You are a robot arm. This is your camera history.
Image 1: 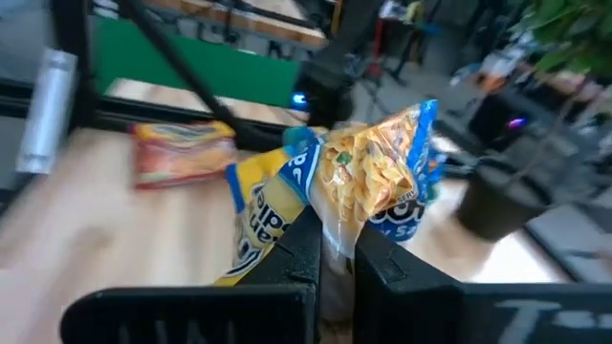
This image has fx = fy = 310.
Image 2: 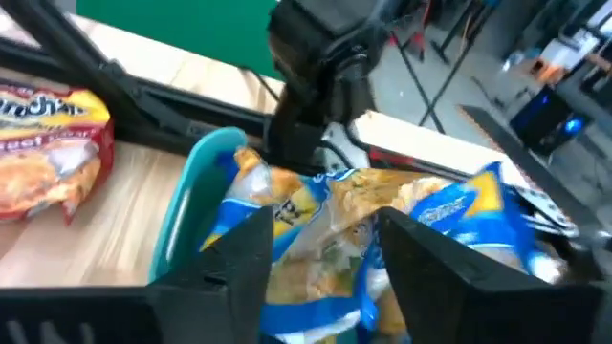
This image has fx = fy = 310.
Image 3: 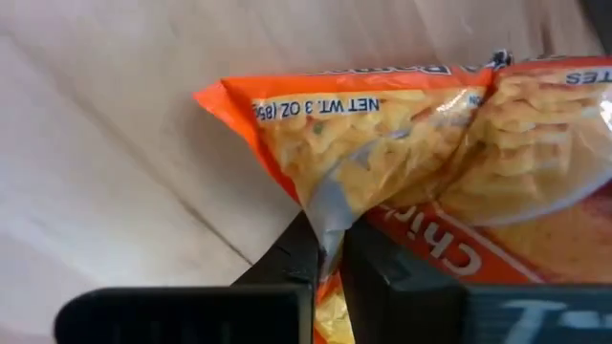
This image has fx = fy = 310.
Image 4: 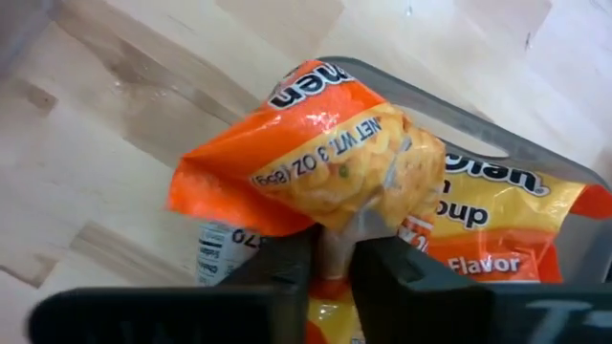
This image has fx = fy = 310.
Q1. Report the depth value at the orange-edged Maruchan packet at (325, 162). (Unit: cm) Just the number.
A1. 7.1

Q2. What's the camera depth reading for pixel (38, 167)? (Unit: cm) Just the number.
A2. 15.9

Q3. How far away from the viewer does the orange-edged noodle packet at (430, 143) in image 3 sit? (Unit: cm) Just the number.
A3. 8.1

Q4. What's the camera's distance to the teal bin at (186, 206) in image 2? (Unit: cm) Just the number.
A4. 14.8

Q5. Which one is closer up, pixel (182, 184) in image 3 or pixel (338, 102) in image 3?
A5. pixel (338, 102) in image 3

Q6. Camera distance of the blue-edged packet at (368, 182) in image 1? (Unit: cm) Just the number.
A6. 9.5

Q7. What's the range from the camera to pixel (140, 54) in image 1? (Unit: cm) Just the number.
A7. 124.7

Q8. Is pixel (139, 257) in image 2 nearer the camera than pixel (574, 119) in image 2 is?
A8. yes

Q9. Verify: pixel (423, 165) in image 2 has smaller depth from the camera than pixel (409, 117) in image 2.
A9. yes

